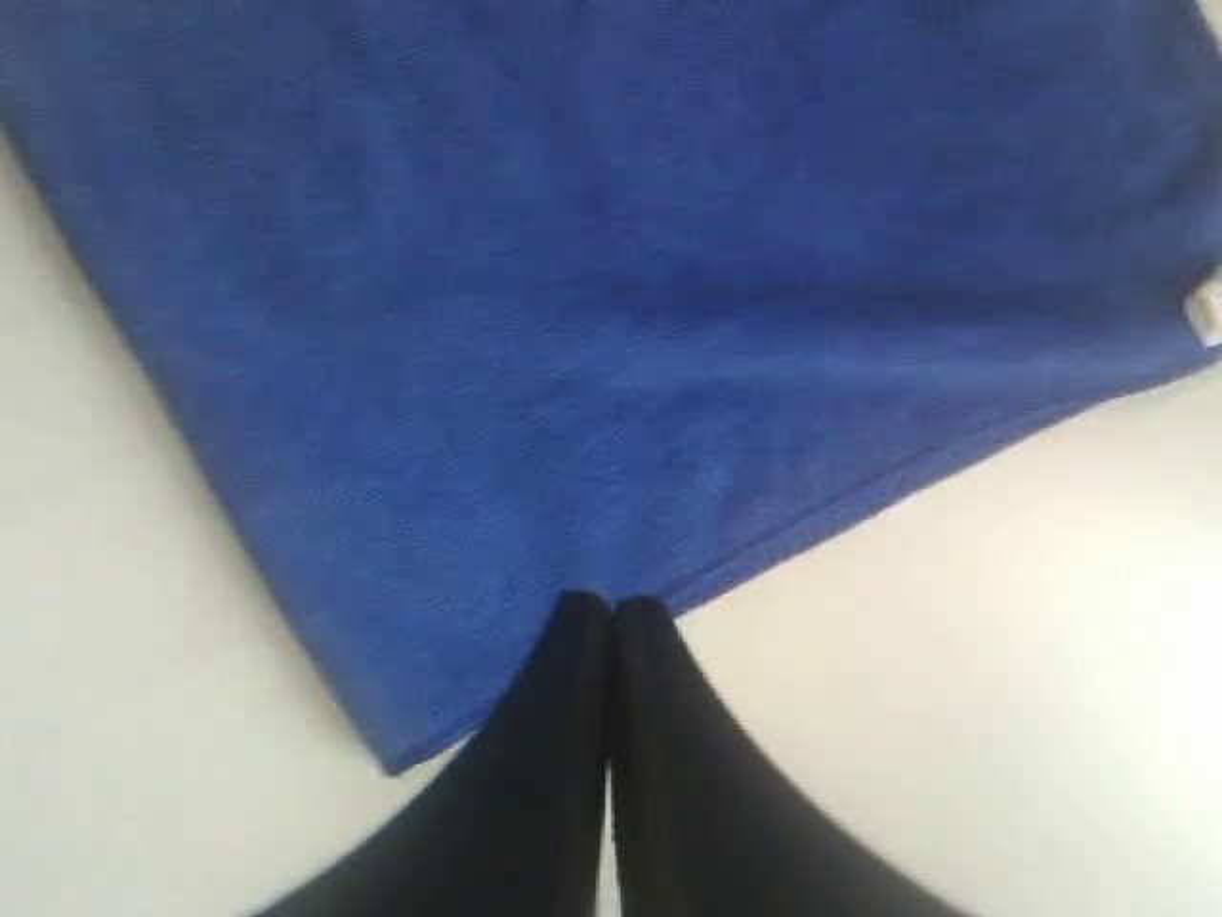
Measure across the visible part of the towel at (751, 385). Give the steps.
Actual size ≈ 28.5 cm
Endpoints: (159, 385), (1152, 385)
Apparent size = 1152 - 159 = 993 px
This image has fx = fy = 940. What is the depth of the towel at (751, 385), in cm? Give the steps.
Distance from the camera = focal length * actual size / apparent size = 940 * 28.5 / 993 = 27.0 cm
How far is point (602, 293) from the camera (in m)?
0.254
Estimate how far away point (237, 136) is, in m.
0.248
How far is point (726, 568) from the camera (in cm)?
26.1
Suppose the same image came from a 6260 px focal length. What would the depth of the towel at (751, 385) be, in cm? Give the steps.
Distance from the camera = focal length * actual size / apparent size = 6260 * 28.5 / 993 = 179.7 cm
